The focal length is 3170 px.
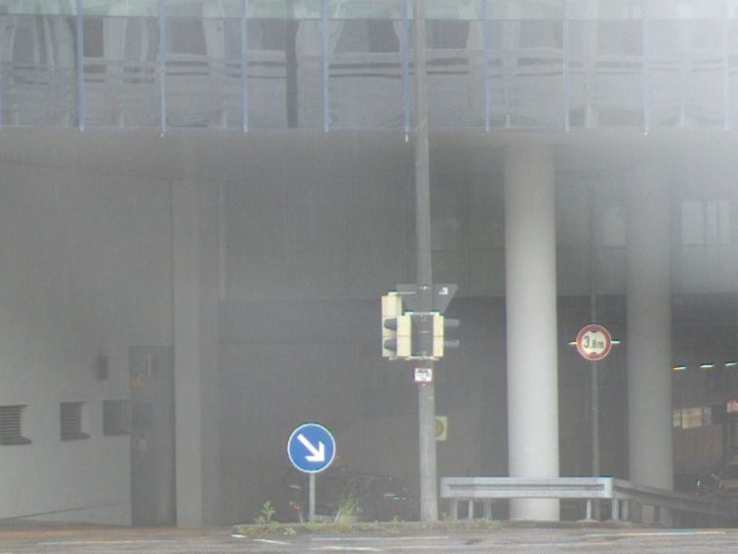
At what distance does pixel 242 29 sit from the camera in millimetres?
46112

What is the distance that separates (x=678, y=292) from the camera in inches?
2256

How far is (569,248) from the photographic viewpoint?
50.1 metres

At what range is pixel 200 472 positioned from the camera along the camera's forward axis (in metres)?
60.1

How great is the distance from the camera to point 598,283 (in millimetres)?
58669

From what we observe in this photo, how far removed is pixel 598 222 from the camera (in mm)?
58656

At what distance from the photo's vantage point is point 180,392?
59245 mm
